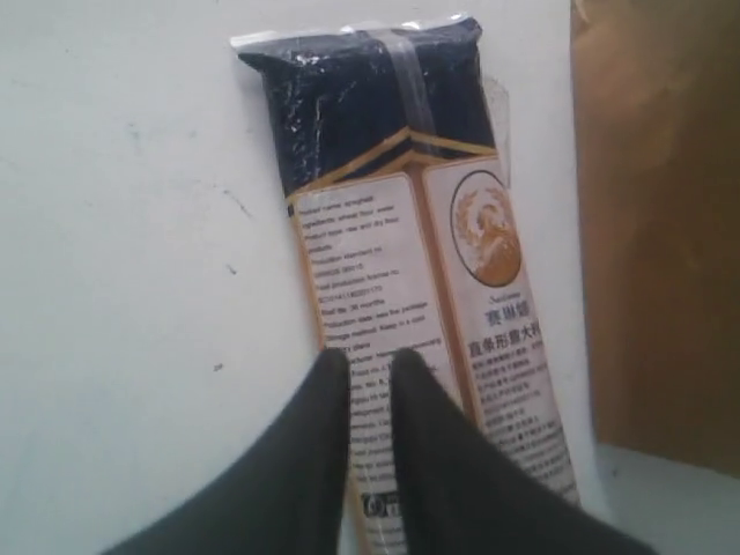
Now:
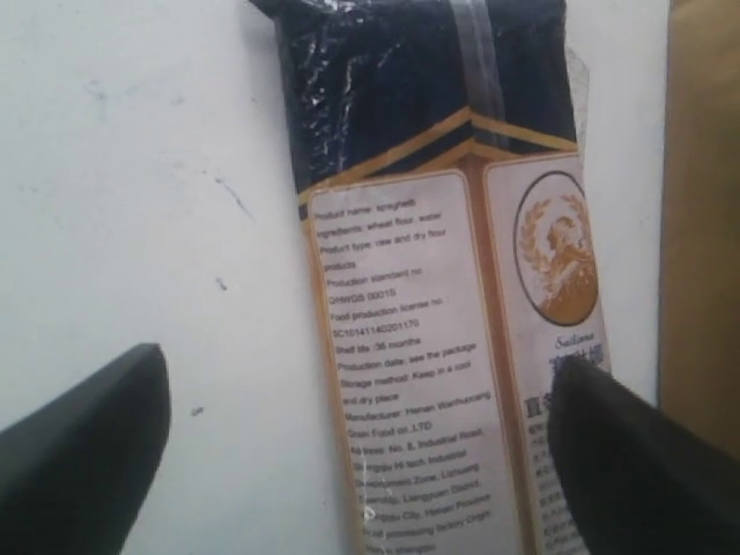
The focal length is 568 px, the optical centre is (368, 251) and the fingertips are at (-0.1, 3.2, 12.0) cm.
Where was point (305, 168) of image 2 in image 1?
[290, 179]
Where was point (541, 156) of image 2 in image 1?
[467, 160]
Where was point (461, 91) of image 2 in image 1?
[401, 116]
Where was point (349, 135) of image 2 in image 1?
[321, 152]
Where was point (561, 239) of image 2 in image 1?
[487, 221]
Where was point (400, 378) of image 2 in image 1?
[370, 330]
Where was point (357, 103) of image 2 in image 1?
[325, 129]
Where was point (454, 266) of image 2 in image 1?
[406, 244]
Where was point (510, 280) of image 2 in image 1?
[450, 253]
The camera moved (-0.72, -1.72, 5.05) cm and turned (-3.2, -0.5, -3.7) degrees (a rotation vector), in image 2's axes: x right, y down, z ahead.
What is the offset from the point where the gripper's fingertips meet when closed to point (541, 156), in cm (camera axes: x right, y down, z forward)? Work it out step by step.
In image 1: (467, 160)
Lens distortion: small
Without the rotation = (467, 160) rotated by (3.2, 0.5, 3.7) degrees = (480, 134)
Disparity in x = 480 − 541 = -61 px
Pixels from centre = 480 − 368 = 112 px
Depth = (focal length × move right − pixels from centre × move ahead) / disparity = (568 × (-0.72) − 112 × 5.05) / (-61) = (-408.96 − 565.6) / (-61) = -974.56 / (-61) = 16.0 cm
Right of the camera = (x − centre x) × depth / focal length = (541 − 368) × 16.0 / 568 = 4.9 cm
Down from the camera = (y − centre y) × depth / focal length = (156 − 251) × 16.0 / 568 = -2.7 cm
From the fingertips = (right, down, depth) − fingertips = (4.9, -2.7, 16.0) − (-0.1, 3.2, 12.0) = (5.0, -5.9, 4.0) cm
Would the fingertips close on that exact spot? no
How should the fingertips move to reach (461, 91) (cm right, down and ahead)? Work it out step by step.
In image 1: (401, 116)
Lens distortion: small
Without the rotation = (401, 116) rotated by (3.2, 0.5, 3.7) degrees = (416, 85)
Disparity in x = 416 − 461 = -45 px
Pixels from centre = 416 − 368 = 48 px
Depth = (focal length × move right − pixels from centre × move ahead) / disparity = (568 × (-0.72) − 48 × 5.05) / (-45) = (-408.96 − 242.4) / (-45) = -651.36 / (-45) = 14.5 cm
Right of the camera = (x − centre x) × depth / focal length = (461 − 368) × 14.5 / 568 = 2.4 cm
Down from the camera = (y − centre y) × depth / focal length = (91 − 251) × 14.5 / 568 = -4.1 cm
From the fingertips = (right, down, depth) − fingertips = (2.4, -4.1, 14.5) − (-0.1, 3.2, 12.0) = (2.5, -7.3, 2.5) cm
Would the fingertips close on that exact spot? no
